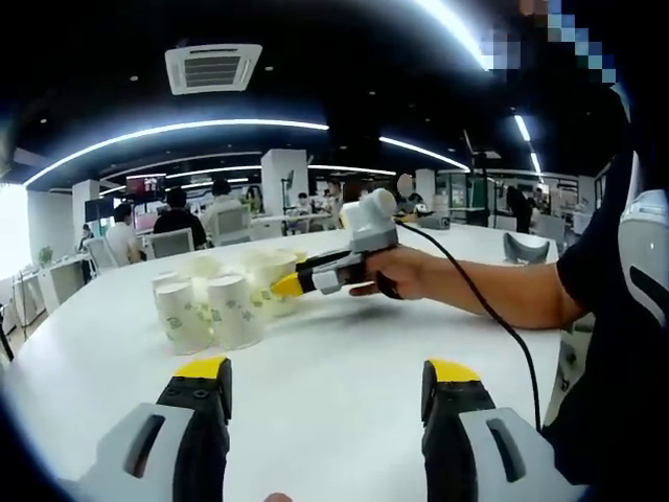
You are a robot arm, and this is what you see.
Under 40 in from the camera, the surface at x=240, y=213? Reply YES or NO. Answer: NO
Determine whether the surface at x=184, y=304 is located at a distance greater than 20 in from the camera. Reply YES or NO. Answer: NO
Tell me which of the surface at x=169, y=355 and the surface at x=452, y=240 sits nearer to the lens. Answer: the surface at x=169, y=355
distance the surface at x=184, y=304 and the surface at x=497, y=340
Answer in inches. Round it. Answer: 15 in
